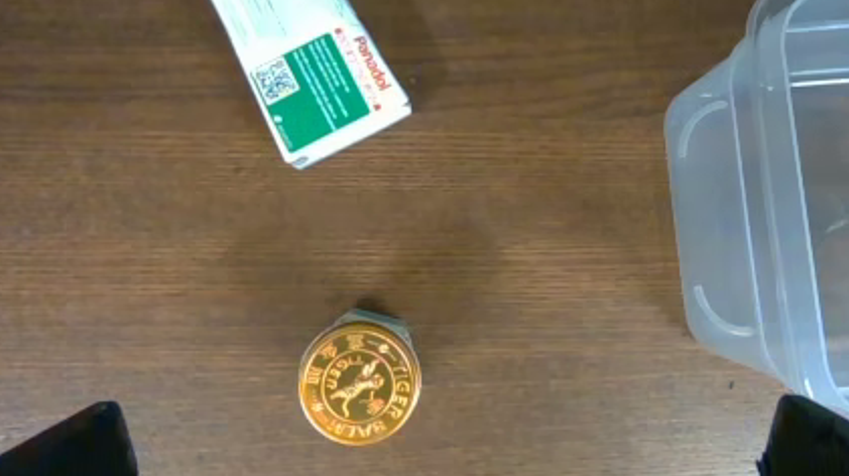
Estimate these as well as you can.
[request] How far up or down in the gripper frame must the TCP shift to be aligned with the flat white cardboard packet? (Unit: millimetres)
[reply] Up: 33 millimetres
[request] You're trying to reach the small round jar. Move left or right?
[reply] Left
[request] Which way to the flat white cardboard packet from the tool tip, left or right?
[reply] Left
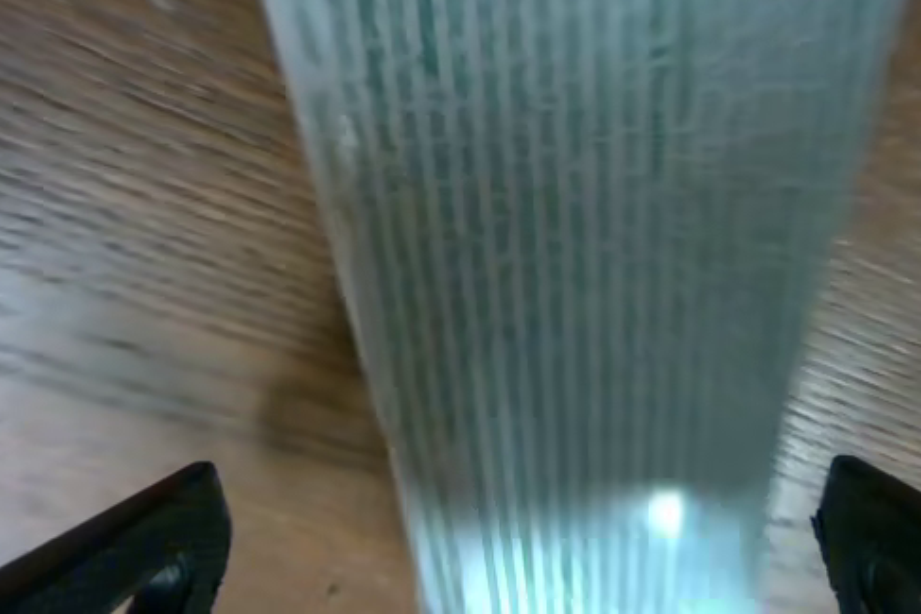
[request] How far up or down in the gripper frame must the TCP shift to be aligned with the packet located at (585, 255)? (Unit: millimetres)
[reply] Up: 37 millimetres
